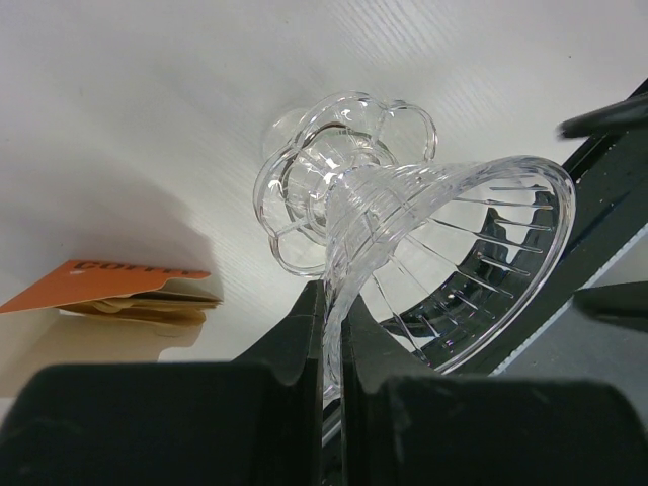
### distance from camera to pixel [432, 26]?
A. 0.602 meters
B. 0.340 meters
B

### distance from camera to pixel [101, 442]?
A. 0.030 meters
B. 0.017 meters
A

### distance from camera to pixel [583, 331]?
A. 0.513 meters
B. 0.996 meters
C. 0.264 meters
A

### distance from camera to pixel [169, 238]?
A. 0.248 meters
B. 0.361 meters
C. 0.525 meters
B

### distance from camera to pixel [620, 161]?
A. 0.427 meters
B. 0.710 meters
A

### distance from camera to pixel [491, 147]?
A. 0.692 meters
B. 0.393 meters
B

